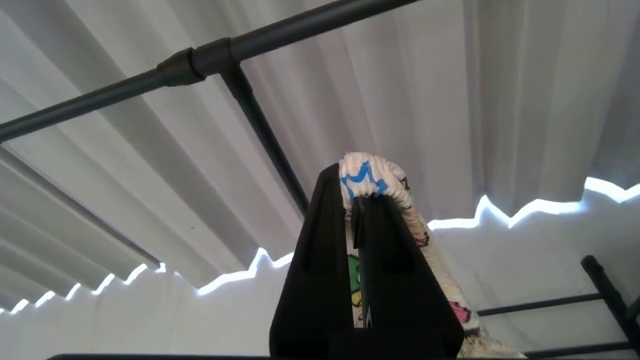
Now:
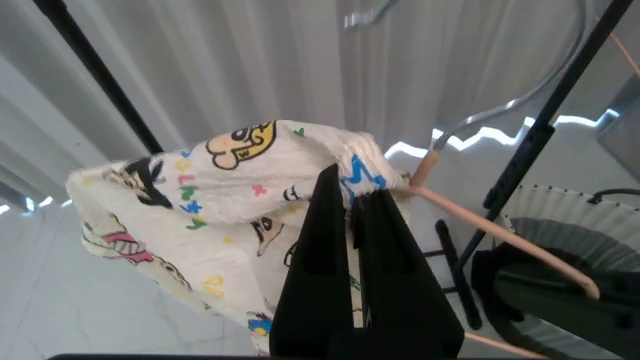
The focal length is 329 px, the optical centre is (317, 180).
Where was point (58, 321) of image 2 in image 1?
out of view
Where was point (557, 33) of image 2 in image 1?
out of view
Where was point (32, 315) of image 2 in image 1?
out of view
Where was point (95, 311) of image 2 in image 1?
out of view
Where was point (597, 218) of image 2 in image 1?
out of view
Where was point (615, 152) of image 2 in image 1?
out of view
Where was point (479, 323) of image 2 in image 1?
out of view
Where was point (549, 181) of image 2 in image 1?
out of view
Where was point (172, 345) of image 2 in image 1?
out of view
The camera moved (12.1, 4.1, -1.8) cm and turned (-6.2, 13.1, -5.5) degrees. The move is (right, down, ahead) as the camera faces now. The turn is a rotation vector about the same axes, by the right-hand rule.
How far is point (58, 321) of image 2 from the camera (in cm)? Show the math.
Match in image 1: out of view, so can't triangulate
Depth ≈ 119.4 cm
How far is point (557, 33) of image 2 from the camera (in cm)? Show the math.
Match in image 1: out of view, so can't triangulate
Depth ≈ 99.5 cm
